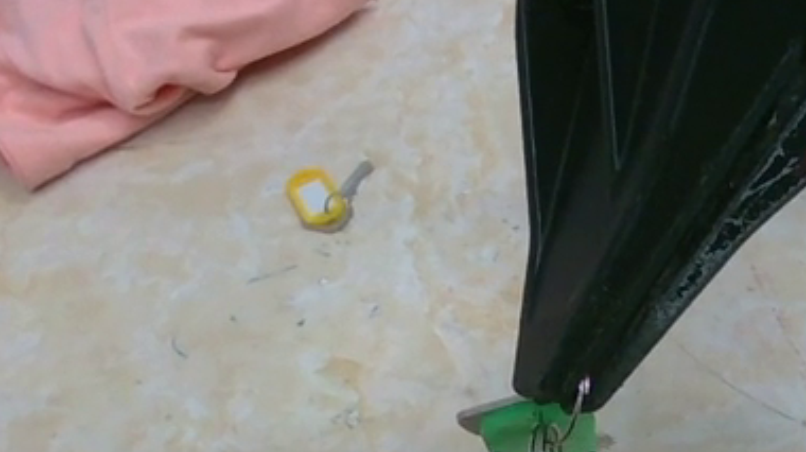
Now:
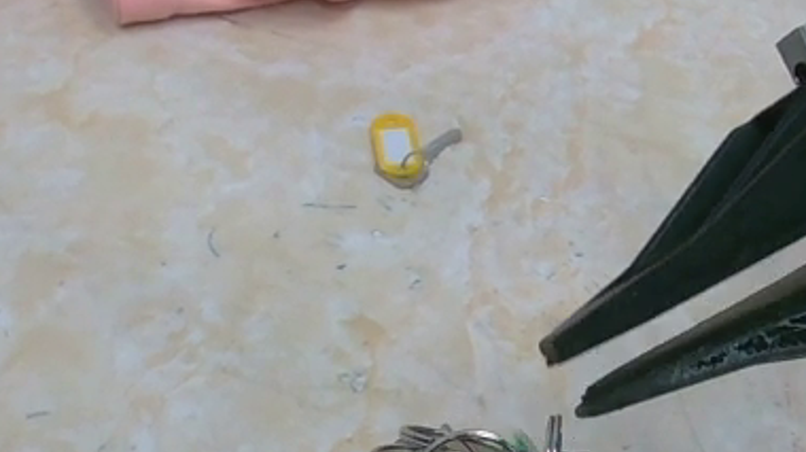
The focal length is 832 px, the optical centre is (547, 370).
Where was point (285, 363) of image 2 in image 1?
[279, 427]
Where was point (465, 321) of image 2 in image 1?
[431, 327]
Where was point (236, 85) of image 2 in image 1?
[152, 202]
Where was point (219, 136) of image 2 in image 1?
[152, 252]
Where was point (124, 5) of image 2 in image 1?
[26, 171]
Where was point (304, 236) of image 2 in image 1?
[258, 309]
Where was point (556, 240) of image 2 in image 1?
[491, 223]
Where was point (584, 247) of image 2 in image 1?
[519, 219]
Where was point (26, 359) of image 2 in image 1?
out of view
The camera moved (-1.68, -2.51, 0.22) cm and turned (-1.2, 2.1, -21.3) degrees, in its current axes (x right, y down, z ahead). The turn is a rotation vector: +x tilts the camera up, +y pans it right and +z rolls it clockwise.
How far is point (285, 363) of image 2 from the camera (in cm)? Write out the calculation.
In image 1: (279, 427)
Lens distortion: small
Corrected for the turn = (279, 427) rotated by (1.2, -2.1, 21.3) degrees = (246, 302)
Parallax in y = 302 - 363 = -61 px
Pixels from centre = 302 - 370 = -68 px
Depth = (focal length × move down - pixels from centre × move ahead) / parallax = (832 × (-2.51) - (-68) × 0.22) / (-61) = (-2088.32 - (-14.96)) / (-61) = -2073.36 / (-61) = 34.0 cm
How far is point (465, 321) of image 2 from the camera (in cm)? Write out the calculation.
In image 1: (431, 327)
Lens distortion: small
Corrected for the turn = (431, 327) rotated by (1.2, -2.1, 21.3) degrees = (427, 264)
Parallax in y = 264 - 321 = -57 px
Pixels from centre = 264 - 370 = -106 px
Depth = (focal length × move down - pixels from centre × move ahead) / parallax = (832 × (-2.51) - (-106) × 0.22) / (-57) = (-2088.32 - (-23.32)) / (-57) = -2065 / (-57) = 36.2 cm
